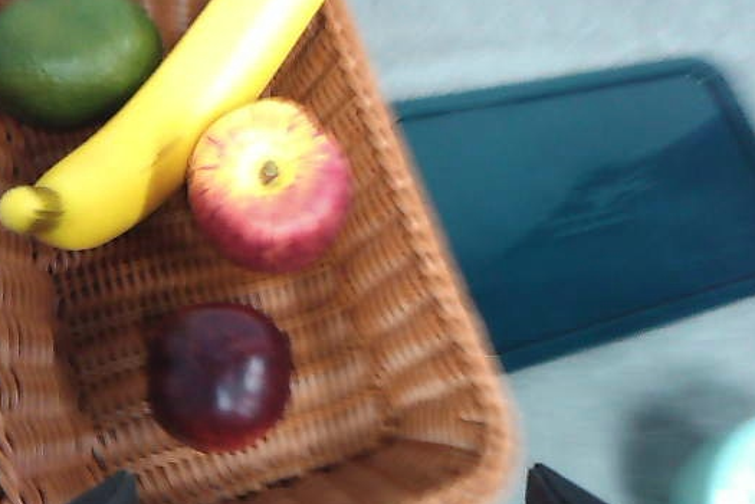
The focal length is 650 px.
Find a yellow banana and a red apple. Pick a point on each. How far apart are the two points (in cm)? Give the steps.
Yellow banana: at (127, 169), depth ≈ 27.0 cm
Red apple: at (271, 177), depth ≈ 26.4 cm
Offset in the image plane ≈ 6.0 cm
Depth offset = 27.0 - 26.4 = 0.6 cm
Distance = √(offset in the image plane² + depth offset²) = √(6.0² + 0.6²) = 6.0 cm
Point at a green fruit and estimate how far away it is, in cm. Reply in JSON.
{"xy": [66, 54], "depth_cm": 27.6}
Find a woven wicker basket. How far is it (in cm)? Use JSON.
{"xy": [389, 450], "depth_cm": 30.0}
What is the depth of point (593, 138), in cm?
40.2
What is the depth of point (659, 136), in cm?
41.4
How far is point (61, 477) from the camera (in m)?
0.249
